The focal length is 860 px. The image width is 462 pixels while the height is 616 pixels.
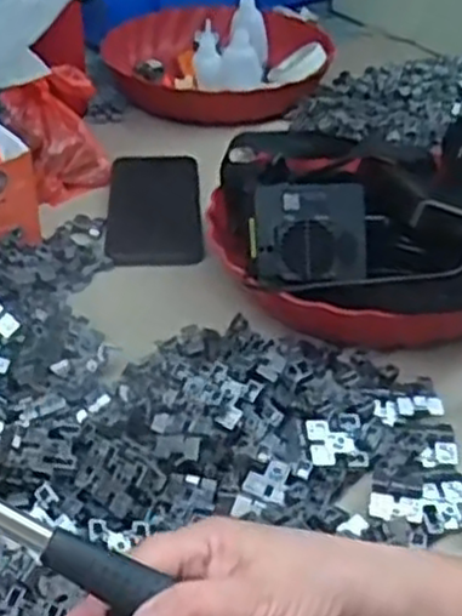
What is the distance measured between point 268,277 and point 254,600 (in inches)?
10.90

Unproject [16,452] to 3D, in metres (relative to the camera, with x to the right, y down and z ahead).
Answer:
(-0.120, 0.081, 0.475)

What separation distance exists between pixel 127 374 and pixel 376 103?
0.461 meters

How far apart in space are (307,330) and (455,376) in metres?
0.102

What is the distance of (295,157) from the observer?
70.7cm

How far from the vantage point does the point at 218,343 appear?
589 millimetres

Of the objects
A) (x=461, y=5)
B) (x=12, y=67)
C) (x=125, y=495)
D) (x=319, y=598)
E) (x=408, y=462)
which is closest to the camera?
(x=319, y=598)

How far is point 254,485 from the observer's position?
0.483 meters

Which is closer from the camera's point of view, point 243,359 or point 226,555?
point 226,555

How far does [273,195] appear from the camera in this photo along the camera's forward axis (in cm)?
60.8

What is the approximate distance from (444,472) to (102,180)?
0.425m

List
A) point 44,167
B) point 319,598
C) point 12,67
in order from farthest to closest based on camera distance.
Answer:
point 44,167 → point 12,67 → point 319,598

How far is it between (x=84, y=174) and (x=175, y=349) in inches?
10.39

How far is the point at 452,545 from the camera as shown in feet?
1.583

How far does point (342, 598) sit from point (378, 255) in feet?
1.054

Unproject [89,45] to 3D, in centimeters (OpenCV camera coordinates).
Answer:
(-17.6, -32.5, 106.4)

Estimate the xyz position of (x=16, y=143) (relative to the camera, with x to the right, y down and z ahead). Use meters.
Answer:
(-0.164, -0.126, 0.651)

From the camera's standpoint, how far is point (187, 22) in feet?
3.433

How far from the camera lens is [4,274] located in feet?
1.990

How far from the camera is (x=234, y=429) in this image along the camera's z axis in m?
0.503

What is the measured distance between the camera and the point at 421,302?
1.819ft

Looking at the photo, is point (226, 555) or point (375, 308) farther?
point (375, 308)
